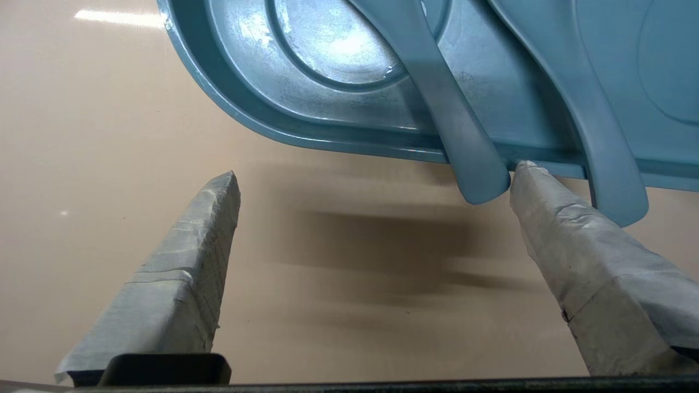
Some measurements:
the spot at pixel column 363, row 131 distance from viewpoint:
15.1 centimeters
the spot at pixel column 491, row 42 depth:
14.6 centimeters
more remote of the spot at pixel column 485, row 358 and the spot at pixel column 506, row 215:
the spot at pixel column 485, row 358
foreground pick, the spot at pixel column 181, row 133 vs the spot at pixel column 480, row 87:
the spot at pixel column 480, row 87
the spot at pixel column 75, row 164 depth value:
20.9 centimeters
